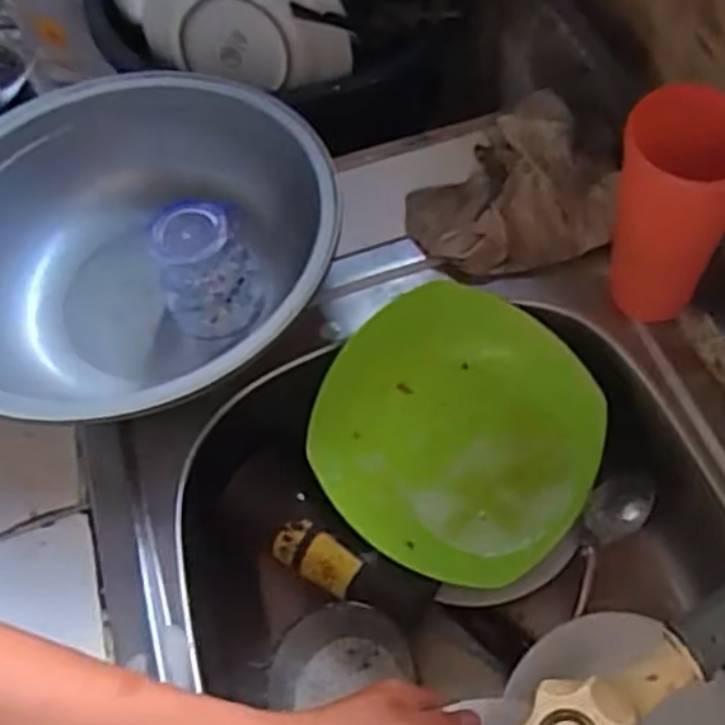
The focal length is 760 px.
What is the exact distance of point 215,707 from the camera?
41.8 cm

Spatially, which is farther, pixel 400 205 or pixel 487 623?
pixel 400 205

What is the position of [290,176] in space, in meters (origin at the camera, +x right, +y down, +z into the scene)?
(-0.058, -0.157, 0.639)

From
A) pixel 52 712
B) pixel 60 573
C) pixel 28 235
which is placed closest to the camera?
pixel 52 712

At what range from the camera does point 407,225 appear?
672 mm

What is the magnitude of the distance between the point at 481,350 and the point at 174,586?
11.30 inches

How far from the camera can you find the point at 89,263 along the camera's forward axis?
2.170 ft

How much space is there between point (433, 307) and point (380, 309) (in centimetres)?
4.3

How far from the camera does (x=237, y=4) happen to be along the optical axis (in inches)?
28.81

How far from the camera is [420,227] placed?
2.188ft

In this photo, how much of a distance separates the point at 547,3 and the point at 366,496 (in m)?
0.569

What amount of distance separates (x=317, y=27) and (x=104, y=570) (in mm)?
521

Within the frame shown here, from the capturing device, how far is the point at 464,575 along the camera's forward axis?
55.9 cm

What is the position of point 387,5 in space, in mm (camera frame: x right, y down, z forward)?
(28, -398, 819)

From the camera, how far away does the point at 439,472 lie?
2.010ft

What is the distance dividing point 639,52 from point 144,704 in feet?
2.234

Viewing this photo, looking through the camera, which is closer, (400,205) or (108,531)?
(108,531)

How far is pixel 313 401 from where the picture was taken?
61.5cm

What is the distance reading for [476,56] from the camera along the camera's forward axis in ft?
2.432

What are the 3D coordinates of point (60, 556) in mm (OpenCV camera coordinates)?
(-202, 130, 563)

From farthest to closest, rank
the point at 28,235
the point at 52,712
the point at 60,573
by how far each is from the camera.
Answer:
1. the point at 28,235
2. the point at 60,573
3. the point at 52,712

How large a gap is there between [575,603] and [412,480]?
0.157 meters
